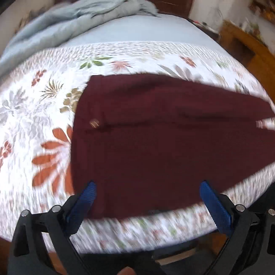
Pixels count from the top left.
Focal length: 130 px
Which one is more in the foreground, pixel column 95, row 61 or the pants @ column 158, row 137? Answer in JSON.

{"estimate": "pants @ column 158, row 137"}

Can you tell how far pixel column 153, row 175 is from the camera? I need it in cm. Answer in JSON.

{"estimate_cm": 21.0}

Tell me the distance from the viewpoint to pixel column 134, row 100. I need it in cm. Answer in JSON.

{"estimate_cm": 28.9}

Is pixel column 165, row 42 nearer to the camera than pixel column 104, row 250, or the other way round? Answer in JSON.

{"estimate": "pixel column 104, row 250"}

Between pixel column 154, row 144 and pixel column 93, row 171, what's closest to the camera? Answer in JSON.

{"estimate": "pixel column 93, row 171"}

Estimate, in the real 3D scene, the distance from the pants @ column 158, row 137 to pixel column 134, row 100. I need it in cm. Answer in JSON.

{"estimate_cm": 10.7}

